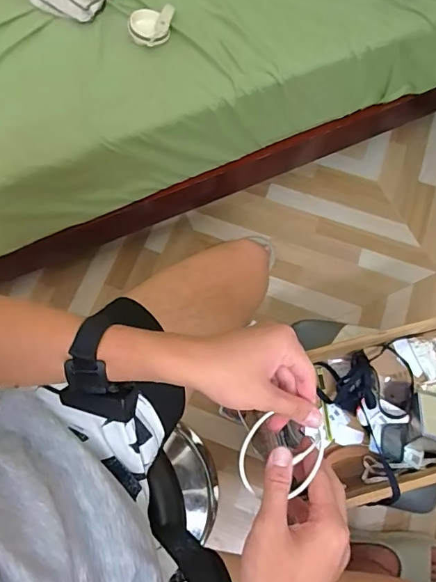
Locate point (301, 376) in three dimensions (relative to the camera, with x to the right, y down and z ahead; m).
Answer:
(0.080, 0.082, 0.415)

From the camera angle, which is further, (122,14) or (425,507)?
(122,14)

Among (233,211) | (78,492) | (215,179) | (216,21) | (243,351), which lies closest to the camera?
(243,351)

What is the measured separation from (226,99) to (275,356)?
2.322ft

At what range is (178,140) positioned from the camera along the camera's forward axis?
37.67 inches

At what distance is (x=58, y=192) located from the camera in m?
0.953

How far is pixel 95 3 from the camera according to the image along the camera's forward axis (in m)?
0.944

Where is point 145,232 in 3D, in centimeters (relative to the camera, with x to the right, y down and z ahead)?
(-23.0, -19.0, 140.3)

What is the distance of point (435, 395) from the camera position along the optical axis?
2.622ft

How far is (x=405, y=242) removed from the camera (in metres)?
1.350

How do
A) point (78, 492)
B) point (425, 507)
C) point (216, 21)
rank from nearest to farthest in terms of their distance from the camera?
1. point (78, 492)
2. point (425, 507)
3. point (216, 21)

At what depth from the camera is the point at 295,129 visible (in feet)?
3.563

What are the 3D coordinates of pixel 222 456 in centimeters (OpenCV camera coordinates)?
(1.3, 44.2, 118.0)

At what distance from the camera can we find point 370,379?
81.4 cm

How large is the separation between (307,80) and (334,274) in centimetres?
59.9

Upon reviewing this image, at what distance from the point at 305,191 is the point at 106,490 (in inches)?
46.03

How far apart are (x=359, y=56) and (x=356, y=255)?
58.6 centimetres

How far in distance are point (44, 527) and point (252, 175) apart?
3.173 ft

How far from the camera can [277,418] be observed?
16.54 inches

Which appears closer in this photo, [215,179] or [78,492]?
[78,492]

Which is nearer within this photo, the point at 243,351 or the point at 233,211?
the point at 243,351

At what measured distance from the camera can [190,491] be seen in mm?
1163

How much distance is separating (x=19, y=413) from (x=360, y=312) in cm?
108.3
